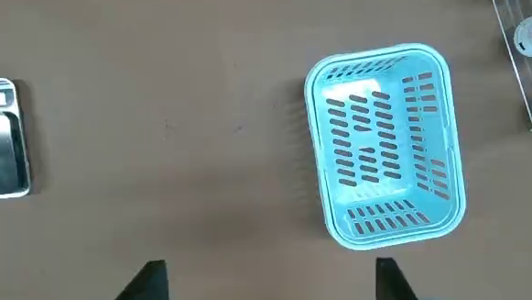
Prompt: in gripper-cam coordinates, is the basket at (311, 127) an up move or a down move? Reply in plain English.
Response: Up, as the camera sees it.

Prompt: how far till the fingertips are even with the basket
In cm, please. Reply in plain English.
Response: 33.7cm.

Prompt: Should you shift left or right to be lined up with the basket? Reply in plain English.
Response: I'd say right.

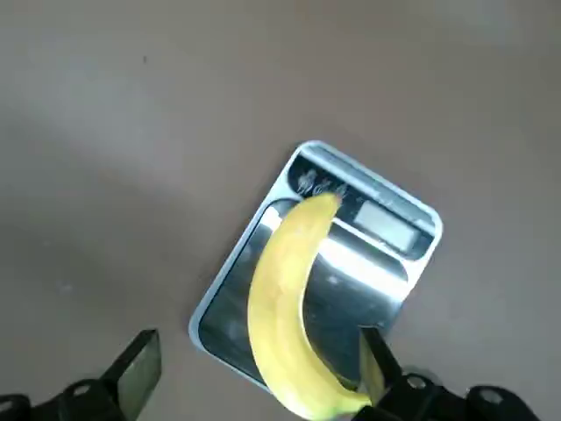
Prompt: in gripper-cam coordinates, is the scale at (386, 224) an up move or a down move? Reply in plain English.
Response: Up, as the camera sees it.

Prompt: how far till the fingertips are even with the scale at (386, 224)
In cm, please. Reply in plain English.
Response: 13.8cm.

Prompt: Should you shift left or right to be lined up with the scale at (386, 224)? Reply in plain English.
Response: I'd say right.

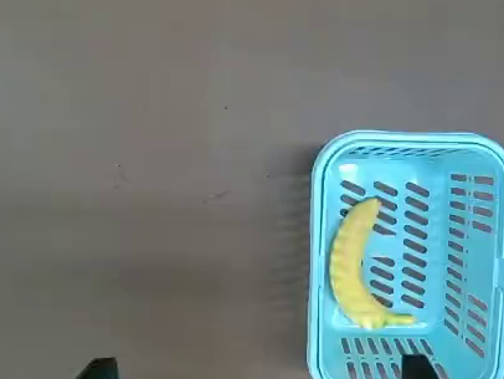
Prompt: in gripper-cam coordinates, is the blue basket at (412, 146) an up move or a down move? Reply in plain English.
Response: Up, as the camera sees it.

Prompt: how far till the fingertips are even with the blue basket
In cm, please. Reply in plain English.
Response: 32.1cm.

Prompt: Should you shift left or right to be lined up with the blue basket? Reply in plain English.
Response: I'd say right.

